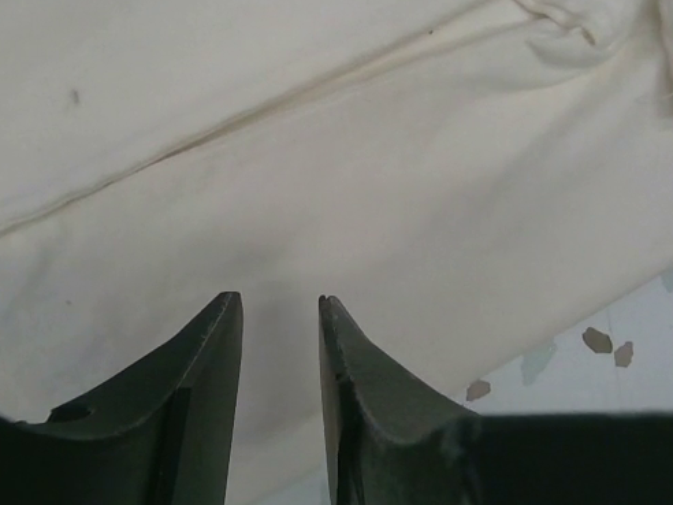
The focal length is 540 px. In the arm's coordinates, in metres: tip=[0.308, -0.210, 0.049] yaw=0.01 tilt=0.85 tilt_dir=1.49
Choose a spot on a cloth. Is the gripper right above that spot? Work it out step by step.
Cloth: at (478, 174)
Going straight down, the gripper lands at: (272, 289)
Offset right in the picture ≈ 0.074 m
Offset up in the picture ≈ 0.041 m
Picture right, in the arm's axes = (cos(yaw), sin(yaw)) = (cos(0.01), sin(0.01)) = (1.000, 0.010)
Picture up, in the arm's axes = (-sin(yaw), cos(yaw)) = (-0.010, 1.000)
Move = offset right * picture right + offset up * picture up = 0.074 * (1.000, 0.010) + 0.041 * (-0.010, 1.000) = (0.074, 0.042) m
Target = tip + move = (0.308, -0.210) + (0.074, 0.042) = (0.382, -0.168) m
Length of the move = sqrt(0.074^2 + 0.042^2) = 0.085 m
Lined up (within 0.02 m)? 0.085 >= 0.02, so no
